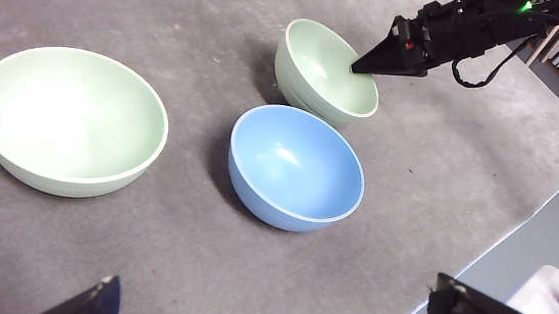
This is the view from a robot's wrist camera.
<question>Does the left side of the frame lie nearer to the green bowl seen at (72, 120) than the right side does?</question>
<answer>yes</answer>
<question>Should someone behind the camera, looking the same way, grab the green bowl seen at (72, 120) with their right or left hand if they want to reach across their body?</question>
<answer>right</answer>
